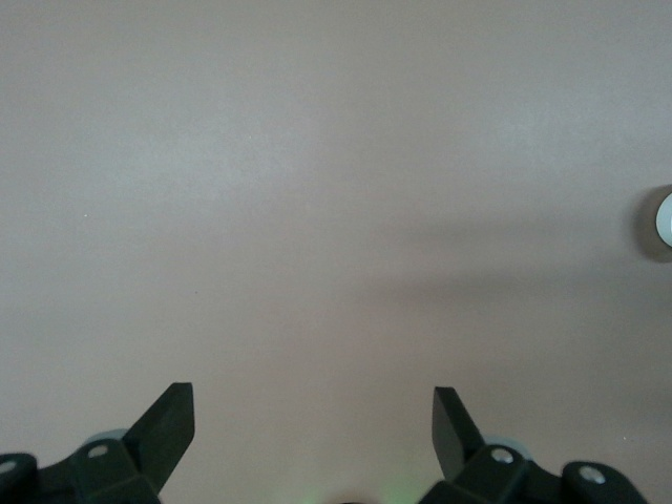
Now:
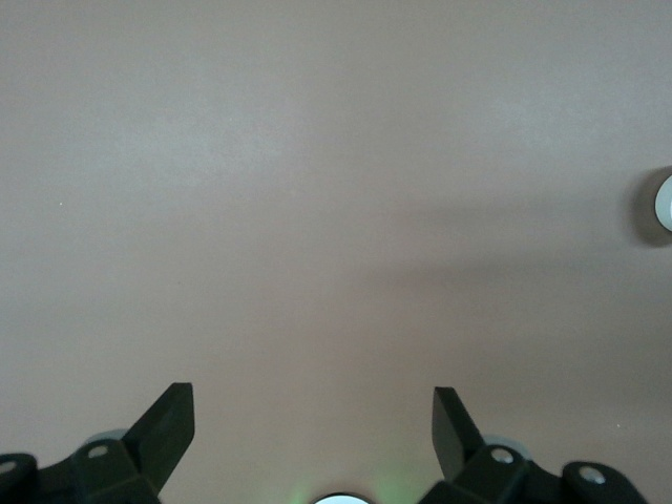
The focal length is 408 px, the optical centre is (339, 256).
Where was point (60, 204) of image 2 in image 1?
[85, 215]
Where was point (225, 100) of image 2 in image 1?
[244, 118]
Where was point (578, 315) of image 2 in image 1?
[582, 328]
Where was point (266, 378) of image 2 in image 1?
[277, 386]
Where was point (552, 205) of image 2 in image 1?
[557, 221]
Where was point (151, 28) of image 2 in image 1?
[177, 52]
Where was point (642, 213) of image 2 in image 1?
[643, 230]
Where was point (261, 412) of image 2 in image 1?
[273, 419]
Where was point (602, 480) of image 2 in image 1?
on the gripper
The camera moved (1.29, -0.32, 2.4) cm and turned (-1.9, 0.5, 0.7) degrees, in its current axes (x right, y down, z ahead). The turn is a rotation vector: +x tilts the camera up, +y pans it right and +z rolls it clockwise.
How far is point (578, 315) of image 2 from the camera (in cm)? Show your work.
Match in image 1: (582, 328)
Lens distortion: small
With the camera's turn undone = (582, 328) rotated by (1.9, -0.5, -0.7) degrees = (577, 311)
Shift in y = 311 - 315 = -4 px, too small to triangulate
Depth by eye ≈ 63.3 cm
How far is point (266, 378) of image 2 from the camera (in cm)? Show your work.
Match in image 1: (277, 386)
Lens distortion: small
With the camera's turn undone = (277, 386) rotated by (1.9, -0.5, -0.7) degrees = (275, 372)
Shift in x = 275 - 266 = 9 px, too small to triangulate
Depth by eye ≈ 64.9 cm
